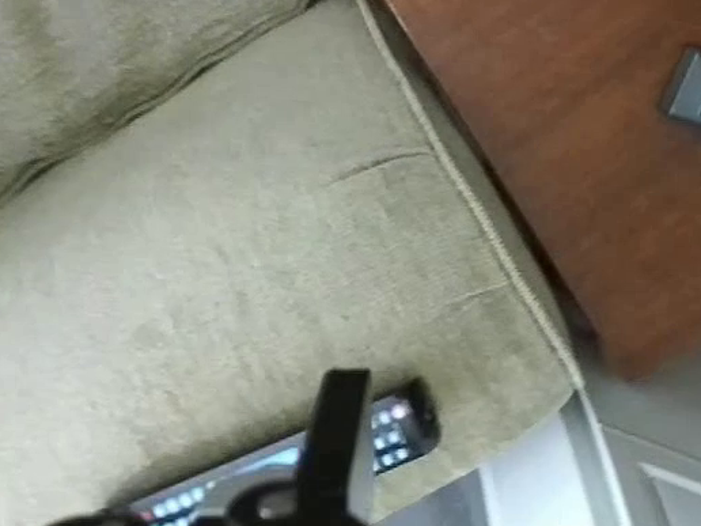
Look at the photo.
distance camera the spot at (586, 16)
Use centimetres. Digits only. 68.6
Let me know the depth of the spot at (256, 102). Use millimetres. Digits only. 728
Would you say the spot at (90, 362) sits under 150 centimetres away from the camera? yes
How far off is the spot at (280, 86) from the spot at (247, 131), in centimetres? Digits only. 5.0
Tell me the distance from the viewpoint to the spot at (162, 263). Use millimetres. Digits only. 656
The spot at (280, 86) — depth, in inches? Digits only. 28.8
